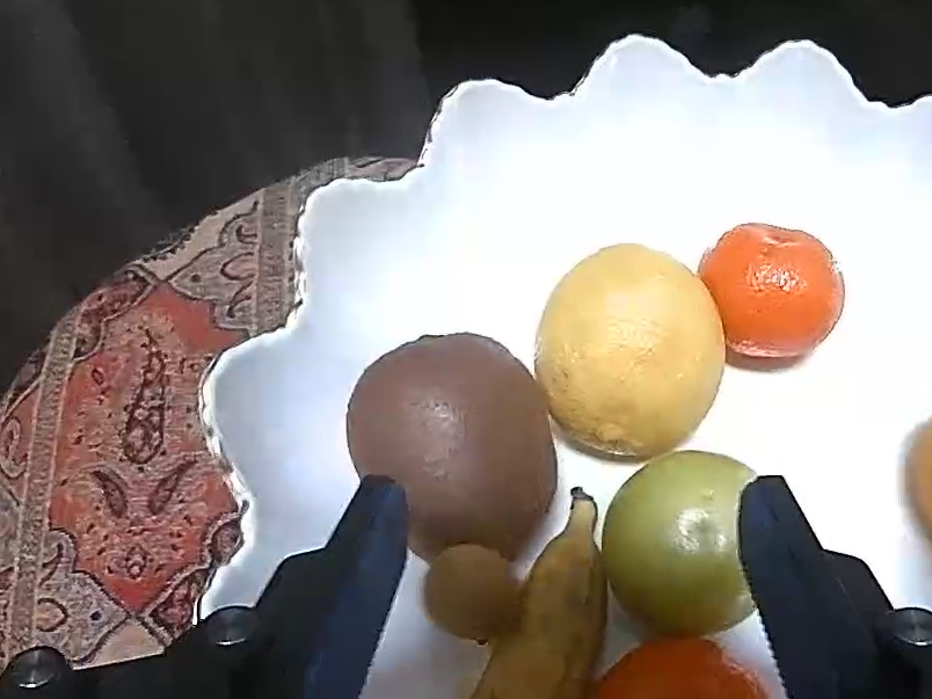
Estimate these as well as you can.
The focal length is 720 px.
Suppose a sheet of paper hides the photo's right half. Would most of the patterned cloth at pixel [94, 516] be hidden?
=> No
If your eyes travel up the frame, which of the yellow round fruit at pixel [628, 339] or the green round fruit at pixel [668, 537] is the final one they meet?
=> The yellow round fruit
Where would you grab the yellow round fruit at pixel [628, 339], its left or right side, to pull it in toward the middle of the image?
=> Left
